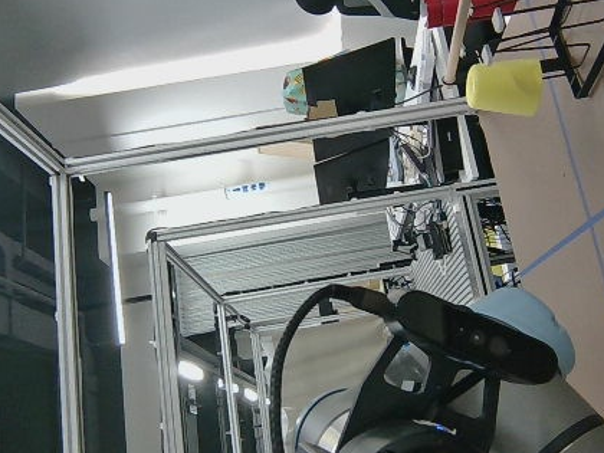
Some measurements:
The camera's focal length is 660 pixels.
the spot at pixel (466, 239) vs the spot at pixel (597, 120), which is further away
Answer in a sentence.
Between the spot at pixel (466, 239) and the spot at pixel (597, 120), the greater distance from the camera belongs to the spot at pixel (466, 239).

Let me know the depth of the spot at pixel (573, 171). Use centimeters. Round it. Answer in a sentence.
Measured from the camera, the spot at pixel (573, 171) is 99 cm away.

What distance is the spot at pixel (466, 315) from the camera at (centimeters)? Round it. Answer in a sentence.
The distance from the camera to the spot at pixel (466, 315) comes out to 32 cm.

